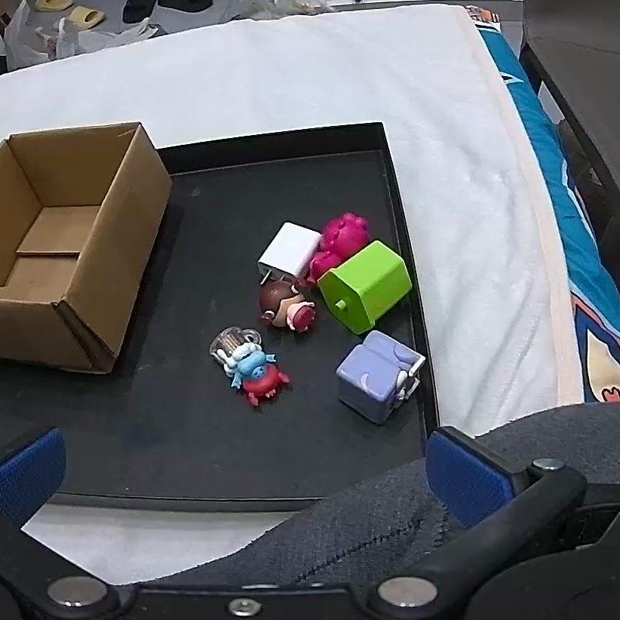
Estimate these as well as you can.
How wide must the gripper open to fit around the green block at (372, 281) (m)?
Looks like 0.062 meters.
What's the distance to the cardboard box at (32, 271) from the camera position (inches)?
About 19.7 inches.
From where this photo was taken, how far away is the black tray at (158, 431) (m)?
Approximately 0.389 meters.
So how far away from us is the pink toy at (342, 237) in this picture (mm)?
420 millimeters.
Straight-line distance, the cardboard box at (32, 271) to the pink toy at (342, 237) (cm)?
28.3 centimeters or so.
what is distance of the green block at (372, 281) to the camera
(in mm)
Estimated at 378 millimeters.
